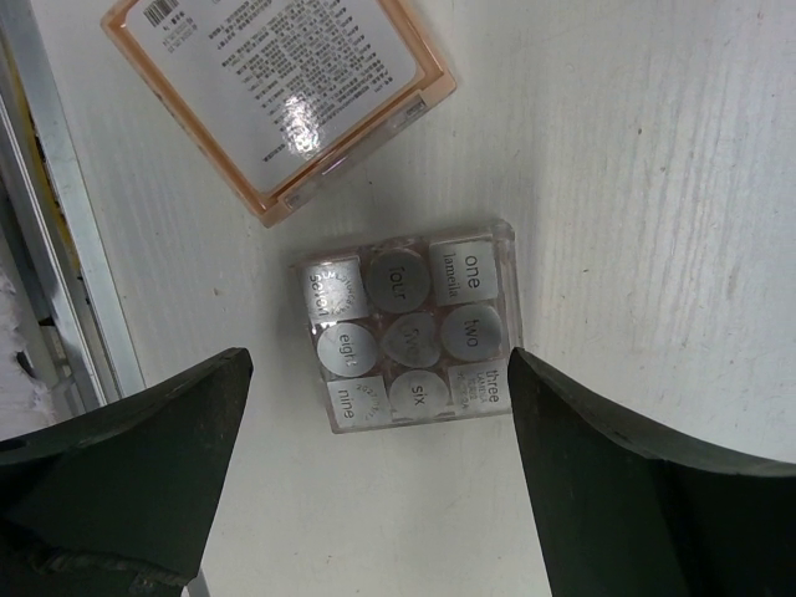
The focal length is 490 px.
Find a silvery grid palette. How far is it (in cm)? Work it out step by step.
Pixel: (404, 330)
Edges: (315, 347), (518, 314)
Span in pixels = √((518 − 315)² + (347 − 314)²) = 206 px
Actual span ≈ 6.7 cm
Depth = focal length × actual span ÷ span in pixels = 490 × 6.7 ÷ 206 = 15.9 cm
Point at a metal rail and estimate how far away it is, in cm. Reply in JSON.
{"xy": [62, 249], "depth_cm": 17.2}
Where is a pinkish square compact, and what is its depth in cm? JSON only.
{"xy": [280, 100], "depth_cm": 13.4}
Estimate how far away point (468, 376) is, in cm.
16.3
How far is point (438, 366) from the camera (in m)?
0.162
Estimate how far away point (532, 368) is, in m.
0.126
